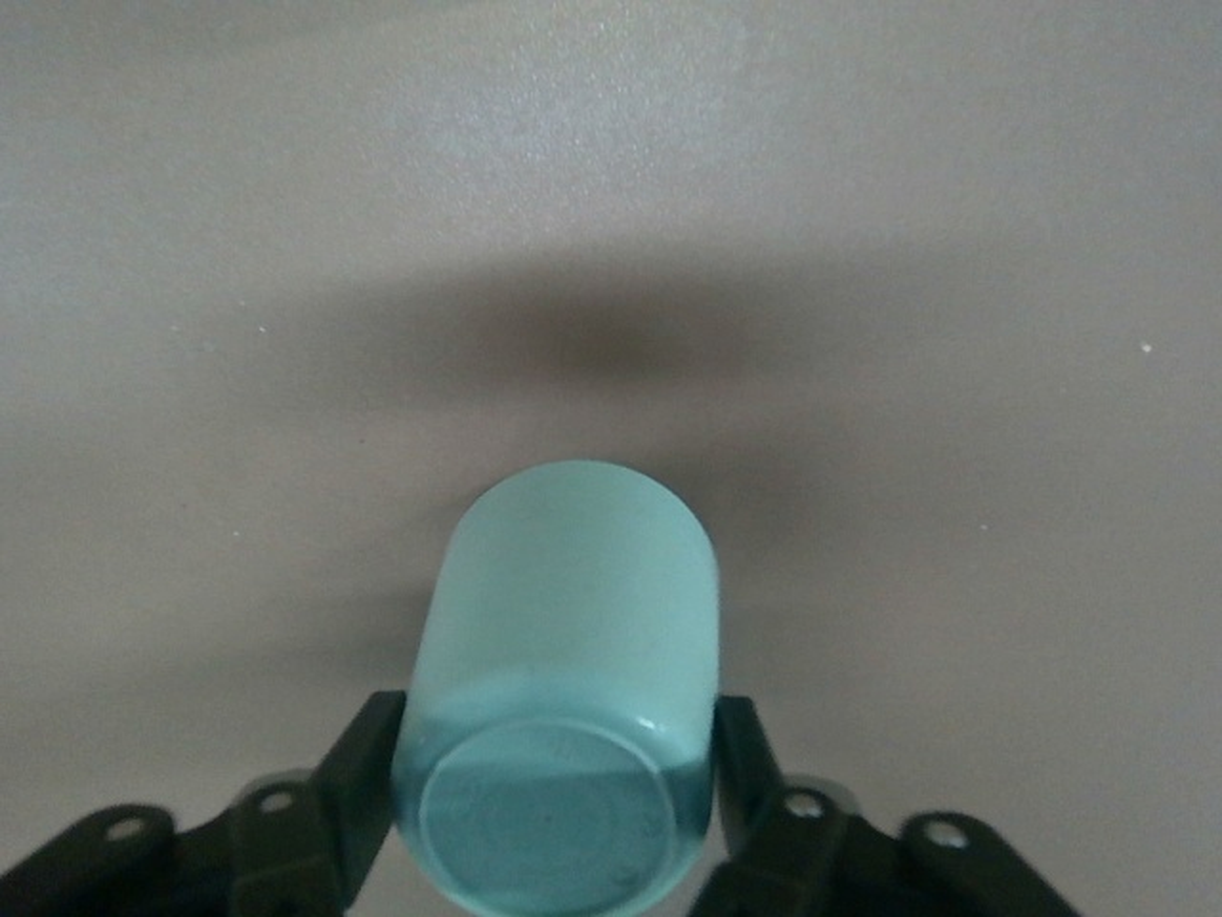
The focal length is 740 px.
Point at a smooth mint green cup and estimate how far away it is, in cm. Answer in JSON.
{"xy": [554, 768], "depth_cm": 12.4}
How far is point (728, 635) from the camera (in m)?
0.21
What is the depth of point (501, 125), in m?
0.17
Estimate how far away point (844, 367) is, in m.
0.18
